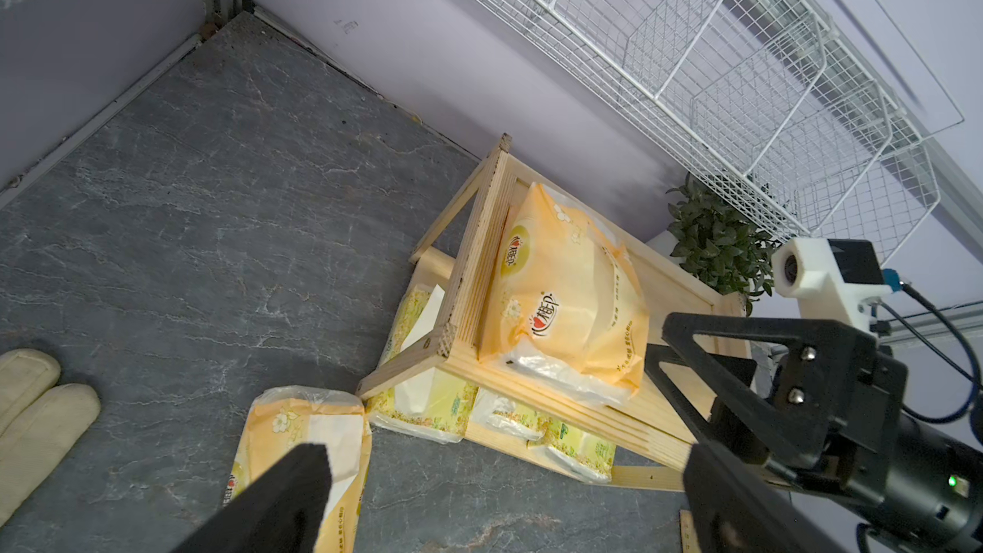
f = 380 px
<question>In a camera coordinate system whose z axis points into the scene, would the orange-yellow tissue pack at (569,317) sit at a higher z than the potted plant?</question>
<answer>no</answer>
<question>To make the potted plant bump the orange-yellow tissue pack by a sideways shove, should the shove go leftward or rightward, as the camera sees it?</question>
<answer>leftward</answer>
<question>After a 90-degree counterclockwise rotation of the image, is the orange-yellow tissue pack positioned above or below the potted plant?</question>
<answer>below</answer>
<question>To stretch a string straight from the camera to one object, which needs the longer string, the potted plant or the orange-yellow tissue pack?</question>
<answer>the potted plant</answer>
